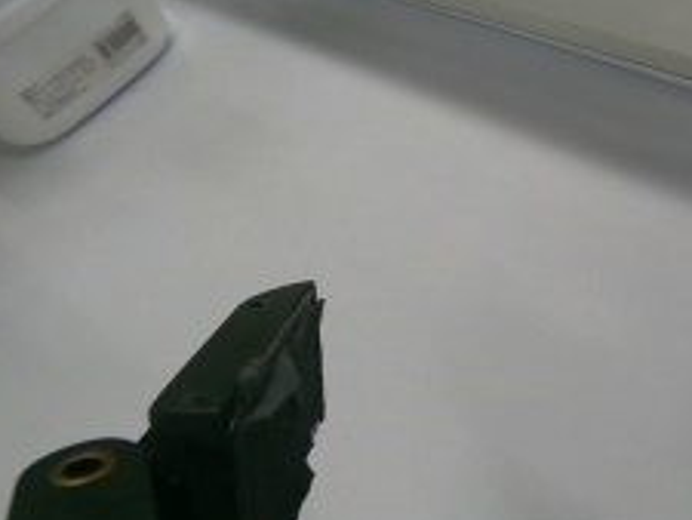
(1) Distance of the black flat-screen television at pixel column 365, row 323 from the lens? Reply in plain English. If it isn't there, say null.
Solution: null
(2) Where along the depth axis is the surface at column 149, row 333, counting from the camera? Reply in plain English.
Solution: Its depth is about 269 millimeters.
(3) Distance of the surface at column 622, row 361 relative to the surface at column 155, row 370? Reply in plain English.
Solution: My estimate is 166 millimeters.
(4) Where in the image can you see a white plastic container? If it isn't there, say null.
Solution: column 23, row 23
